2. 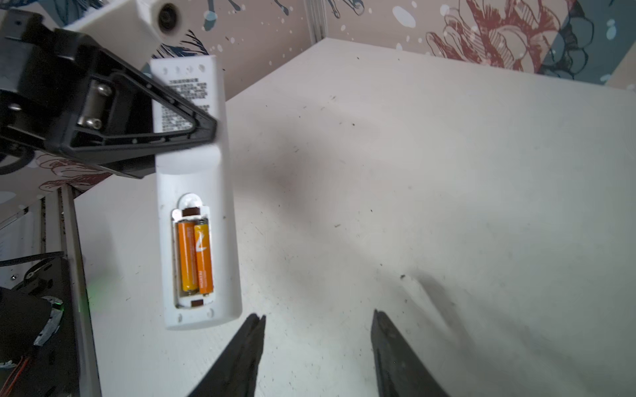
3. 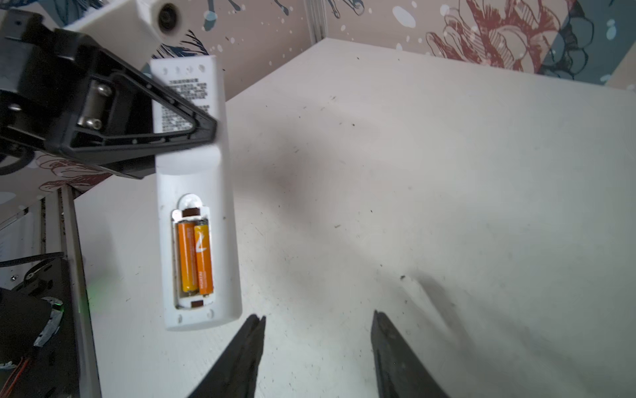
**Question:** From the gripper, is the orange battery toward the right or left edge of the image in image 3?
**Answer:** left

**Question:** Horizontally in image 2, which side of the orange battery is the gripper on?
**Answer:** right

